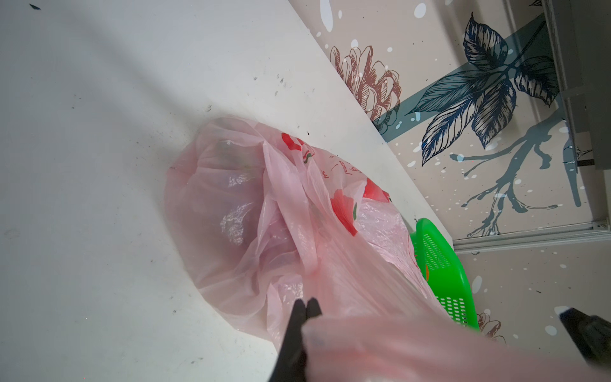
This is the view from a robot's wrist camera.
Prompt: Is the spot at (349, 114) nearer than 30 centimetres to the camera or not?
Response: No

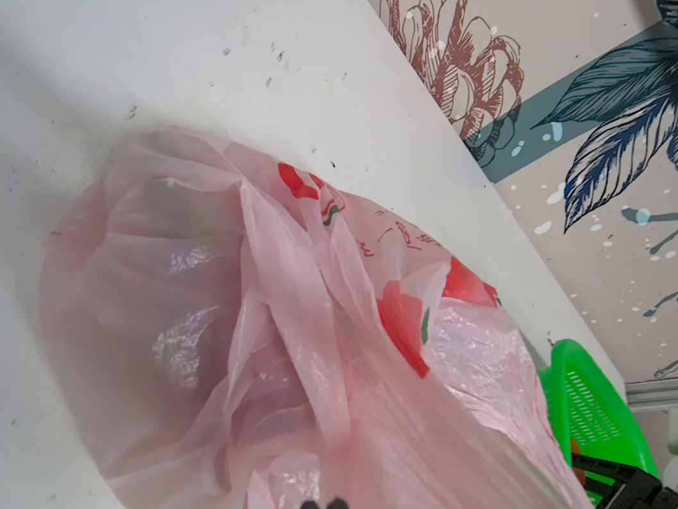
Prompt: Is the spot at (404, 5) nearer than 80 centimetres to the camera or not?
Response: Yes

